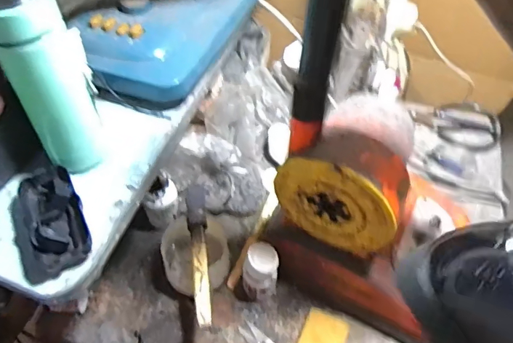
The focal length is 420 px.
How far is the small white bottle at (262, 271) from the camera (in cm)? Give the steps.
Edge pixels: (262, 241), (256, 301)
Real size across the view ≈ 7.6 cm
Size in the image = √((262 - 256)² + (301 - 241)²) = 60 px
Depth = focal length × real size / size in the image = 420 × 7.6 / 60 = 53.2 cm
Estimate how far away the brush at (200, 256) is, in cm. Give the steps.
Edge pixels: (194, 185), (202, 327)
Real size across the view ≈ 17.5 cm
Size in the image = √((202 - 194)² + (327 - 185)²) = 142 px
Depth = focal length × real size / size in the image = 420 × 17.5 / 142 = 51.8 cm
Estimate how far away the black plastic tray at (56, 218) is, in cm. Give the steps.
Edge pixels: (30, 172), (60, 275)
Real size across the view ≈ 10.2 cm
Size in the image = √((60 - 30)² + (275 - 172)²) = 107 px
Depth = focal length × real size / size in the image = 420 × 10.2 / 107 = 40.0 cm
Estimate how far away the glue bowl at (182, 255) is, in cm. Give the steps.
Edge pixels: (184, 216), (184, 295)
Real size across the view ≈ 10.4 cm
Size in the image = 295 - 216 = 79 px
Depth = focal length × real size / size in the image = 420 × 10.4 / 79 = 55.3 cm
